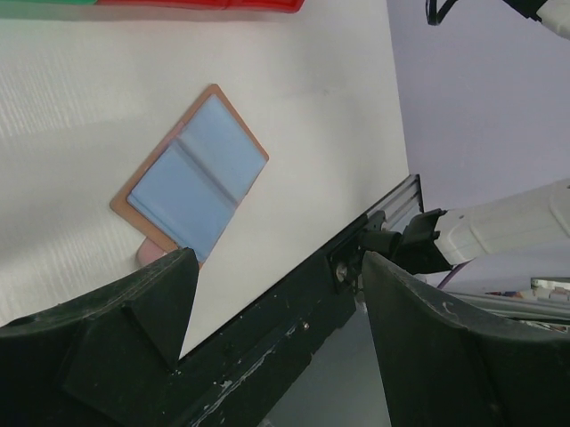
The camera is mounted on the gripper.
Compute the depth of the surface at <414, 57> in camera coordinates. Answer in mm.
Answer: 693 mm.
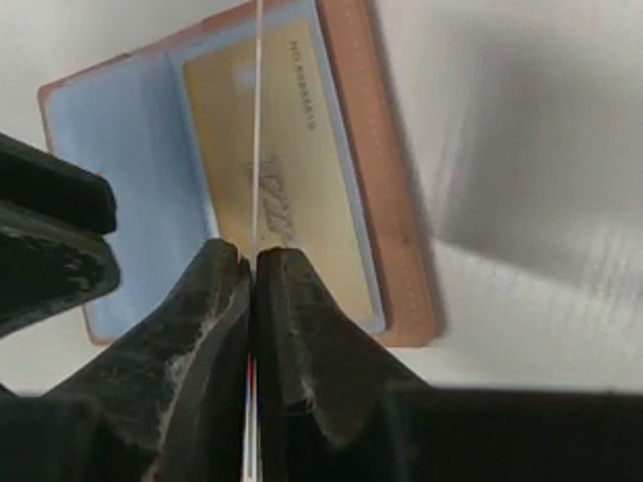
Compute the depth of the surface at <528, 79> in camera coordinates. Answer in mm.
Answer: 189 mm.
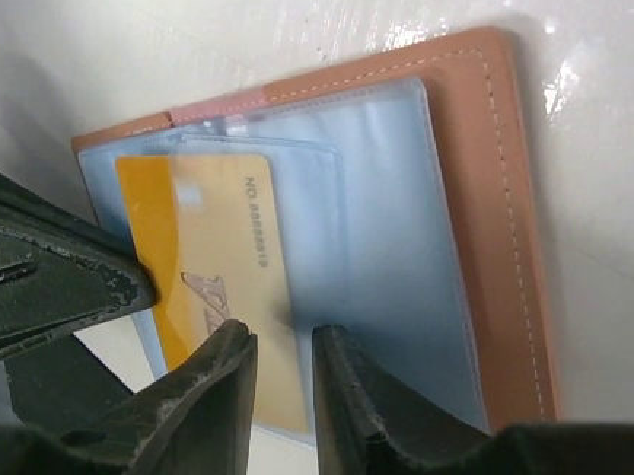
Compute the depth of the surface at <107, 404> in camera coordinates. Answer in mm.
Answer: 277 mm.
